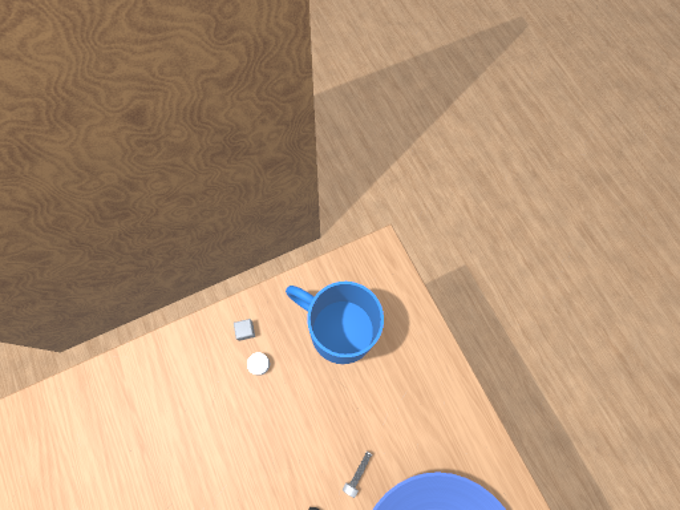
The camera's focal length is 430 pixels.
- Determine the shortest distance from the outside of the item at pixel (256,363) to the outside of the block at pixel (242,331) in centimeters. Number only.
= 2.0
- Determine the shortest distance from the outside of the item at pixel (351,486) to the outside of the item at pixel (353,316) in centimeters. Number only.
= 9.4
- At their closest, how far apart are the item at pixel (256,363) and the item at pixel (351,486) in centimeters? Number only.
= 13.9
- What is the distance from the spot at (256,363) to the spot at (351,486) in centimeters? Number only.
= 16.3
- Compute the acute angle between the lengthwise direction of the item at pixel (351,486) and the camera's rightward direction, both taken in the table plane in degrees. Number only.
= 60
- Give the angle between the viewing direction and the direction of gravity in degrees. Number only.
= 19
